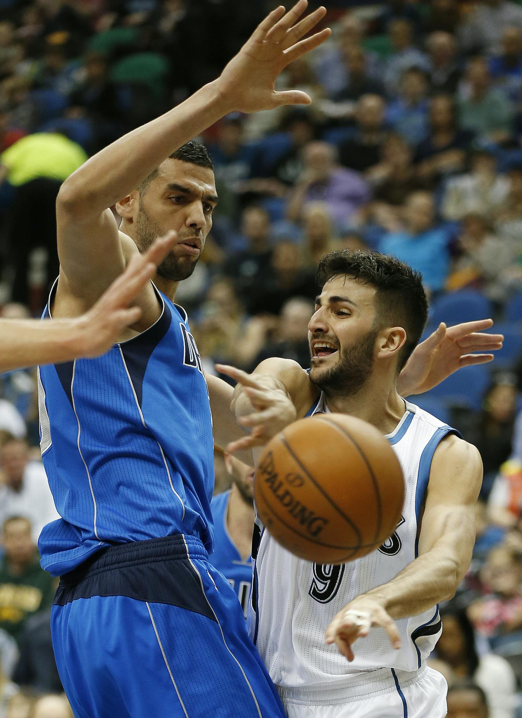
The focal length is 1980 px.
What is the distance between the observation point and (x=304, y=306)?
1755cm

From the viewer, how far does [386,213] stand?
68.7 ft

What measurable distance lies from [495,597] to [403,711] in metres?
6.64

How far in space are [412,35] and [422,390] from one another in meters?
18.5

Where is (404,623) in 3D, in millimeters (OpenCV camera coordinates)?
(476, 880, 6586)

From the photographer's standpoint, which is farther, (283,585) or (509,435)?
(509,435)

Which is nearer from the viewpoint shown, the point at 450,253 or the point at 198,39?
the point at 450,253

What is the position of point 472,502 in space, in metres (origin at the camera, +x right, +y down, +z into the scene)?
(0.71, 0.48, 6.64)

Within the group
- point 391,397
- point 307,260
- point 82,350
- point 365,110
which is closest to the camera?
point 82,350

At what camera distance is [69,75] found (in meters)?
30.1

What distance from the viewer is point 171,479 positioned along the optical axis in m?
6.16

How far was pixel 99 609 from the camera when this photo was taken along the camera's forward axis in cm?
603

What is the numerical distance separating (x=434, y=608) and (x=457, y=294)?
1176 cm

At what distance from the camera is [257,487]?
18.8 ft

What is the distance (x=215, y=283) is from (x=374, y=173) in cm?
263

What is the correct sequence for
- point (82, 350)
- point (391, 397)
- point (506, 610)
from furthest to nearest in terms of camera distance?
point (506, 610)
point (391, 397)
point (82, 350)

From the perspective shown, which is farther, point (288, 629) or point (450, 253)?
point (450, 253)

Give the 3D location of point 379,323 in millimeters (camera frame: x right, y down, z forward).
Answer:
(427, -129, 7121)

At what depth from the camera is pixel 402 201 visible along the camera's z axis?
21406mm

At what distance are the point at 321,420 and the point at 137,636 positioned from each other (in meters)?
0.86

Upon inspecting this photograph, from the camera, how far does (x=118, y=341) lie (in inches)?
247

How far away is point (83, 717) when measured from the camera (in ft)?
20.7

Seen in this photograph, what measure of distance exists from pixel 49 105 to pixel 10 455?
12.7 meters
